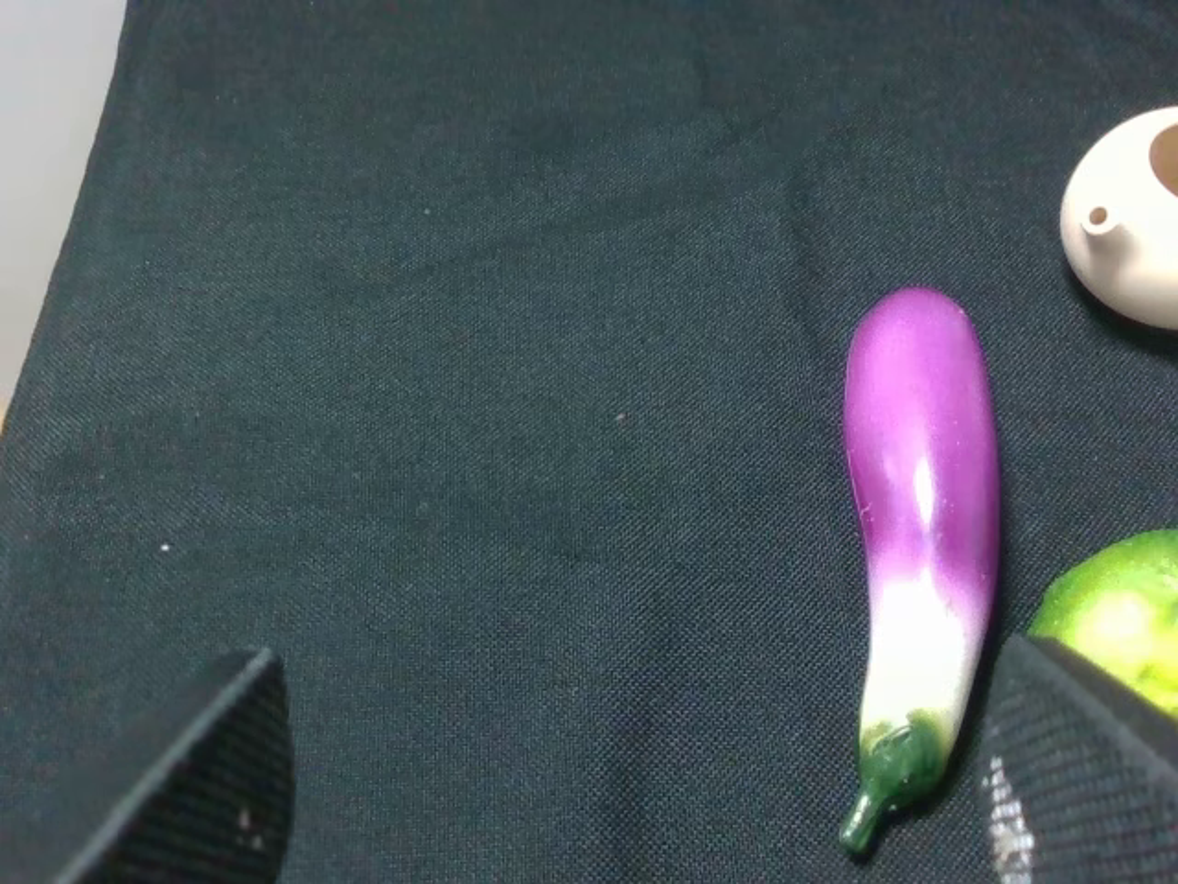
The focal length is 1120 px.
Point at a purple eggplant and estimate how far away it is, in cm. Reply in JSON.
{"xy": [917, 413], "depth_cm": 37.3}
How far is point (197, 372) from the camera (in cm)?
43.8
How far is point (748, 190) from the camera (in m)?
0.480
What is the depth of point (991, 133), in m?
0.493
